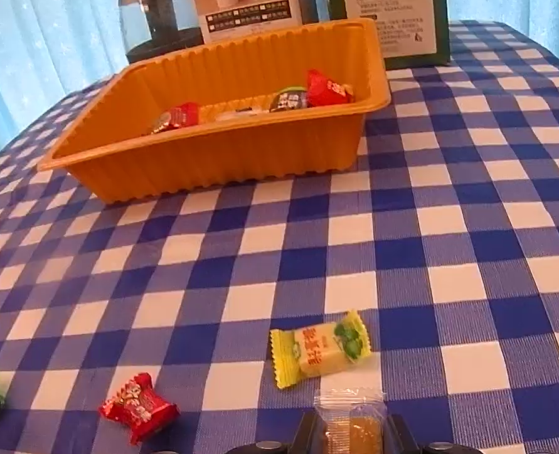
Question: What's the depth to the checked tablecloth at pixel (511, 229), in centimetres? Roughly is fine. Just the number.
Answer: 25

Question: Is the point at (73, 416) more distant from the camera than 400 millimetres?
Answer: No

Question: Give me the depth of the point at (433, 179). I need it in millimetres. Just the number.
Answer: 314

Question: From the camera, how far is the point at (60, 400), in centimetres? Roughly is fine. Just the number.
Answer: 23

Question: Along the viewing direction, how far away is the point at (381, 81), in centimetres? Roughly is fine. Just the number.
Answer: 31

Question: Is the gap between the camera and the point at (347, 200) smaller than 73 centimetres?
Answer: Yes

